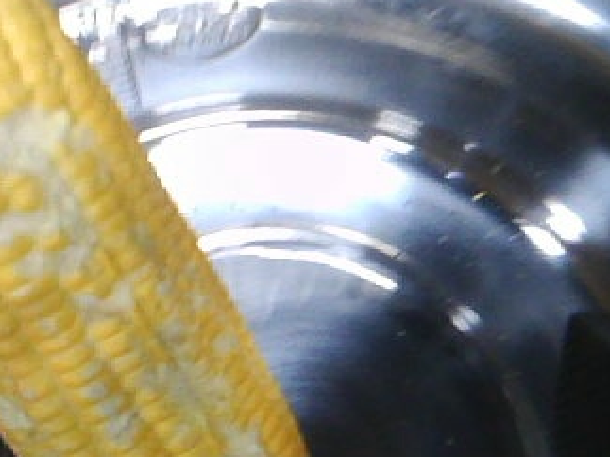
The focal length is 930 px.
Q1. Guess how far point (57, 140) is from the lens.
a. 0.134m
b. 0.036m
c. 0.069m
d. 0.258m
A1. a. 0.134m

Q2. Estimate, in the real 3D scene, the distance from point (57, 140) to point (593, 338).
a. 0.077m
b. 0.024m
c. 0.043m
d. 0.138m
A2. a. 0.077m

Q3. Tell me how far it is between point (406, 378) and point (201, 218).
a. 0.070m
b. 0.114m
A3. a. 0.070m

